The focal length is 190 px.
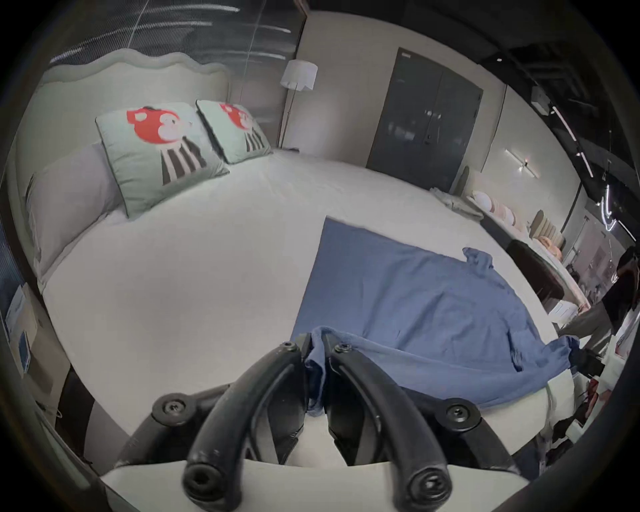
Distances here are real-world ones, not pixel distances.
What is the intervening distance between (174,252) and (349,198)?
0.546m

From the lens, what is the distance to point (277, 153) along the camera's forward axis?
3.478ft

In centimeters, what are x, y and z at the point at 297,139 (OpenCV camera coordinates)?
(-34.7, -172.2, 246.7)

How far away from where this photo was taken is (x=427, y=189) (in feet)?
8.595

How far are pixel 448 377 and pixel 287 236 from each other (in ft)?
1.234

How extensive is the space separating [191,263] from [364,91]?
293.1 cm

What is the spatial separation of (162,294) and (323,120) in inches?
112.82

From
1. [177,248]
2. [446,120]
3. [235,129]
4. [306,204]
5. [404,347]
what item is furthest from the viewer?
[446,120]

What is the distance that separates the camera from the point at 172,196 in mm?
422

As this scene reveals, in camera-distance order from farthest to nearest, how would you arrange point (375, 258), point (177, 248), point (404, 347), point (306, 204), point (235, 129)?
1. point (235, 129)
2. point (306, 204)
3. point (375, 258)
4. point (177, 248)
5. point (404, 347)

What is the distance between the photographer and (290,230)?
15.76 inches

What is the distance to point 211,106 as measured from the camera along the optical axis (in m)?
0.634

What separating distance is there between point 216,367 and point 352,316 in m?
0.192

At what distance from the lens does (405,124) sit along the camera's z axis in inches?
83.25

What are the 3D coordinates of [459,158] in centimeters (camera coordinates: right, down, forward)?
(218.3, -153.0, 219.4)

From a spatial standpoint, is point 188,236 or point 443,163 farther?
point 443,163

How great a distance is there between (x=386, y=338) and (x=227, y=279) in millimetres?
250

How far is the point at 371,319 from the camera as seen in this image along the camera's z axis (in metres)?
0.264

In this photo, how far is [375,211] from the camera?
0.585 m

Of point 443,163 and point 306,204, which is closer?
point 306,204

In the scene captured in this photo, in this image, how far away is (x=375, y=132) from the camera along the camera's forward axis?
89.16 inches

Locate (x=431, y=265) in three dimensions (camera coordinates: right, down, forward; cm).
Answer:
(26.4, 2.3, 40.3)

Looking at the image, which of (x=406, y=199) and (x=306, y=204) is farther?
(x=406, y=199)
